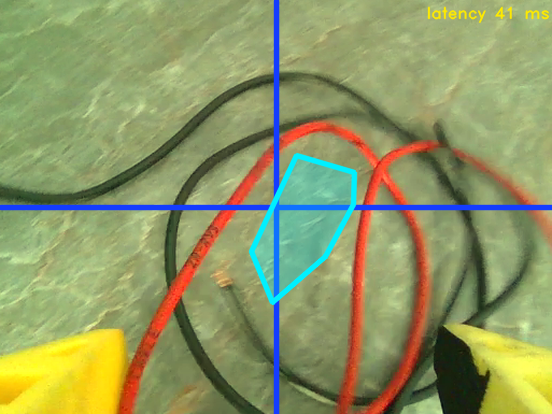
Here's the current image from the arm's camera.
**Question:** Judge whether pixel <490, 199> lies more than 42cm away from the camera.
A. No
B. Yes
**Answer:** A.

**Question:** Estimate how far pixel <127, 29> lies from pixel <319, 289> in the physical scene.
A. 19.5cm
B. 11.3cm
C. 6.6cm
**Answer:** B.

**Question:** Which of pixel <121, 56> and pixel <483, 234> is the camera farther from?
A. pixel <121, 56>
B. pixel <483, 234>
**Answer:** B.

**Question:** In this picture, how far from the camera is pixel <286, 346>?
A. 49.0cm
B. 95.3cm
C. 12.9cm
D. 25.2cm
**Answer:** C.

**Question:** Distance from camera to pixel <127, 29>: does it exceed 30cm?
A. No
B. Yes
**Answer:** A.

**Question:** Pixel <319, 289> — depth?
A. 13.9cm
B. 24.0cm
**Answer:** A.

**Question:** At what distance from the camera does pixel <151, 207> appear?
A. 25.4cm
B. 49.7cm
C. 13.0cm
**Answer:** C.

